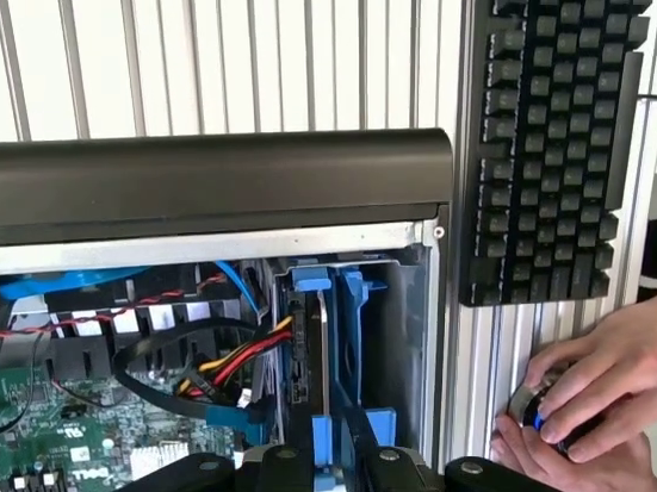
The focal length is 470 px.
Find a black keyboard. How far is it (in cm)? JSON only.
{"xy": [556, 67], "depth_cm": 32.6}
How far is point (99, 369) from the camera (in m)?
0.273
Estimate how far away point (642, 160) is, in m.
0.397
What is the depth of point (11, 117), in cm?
32.2
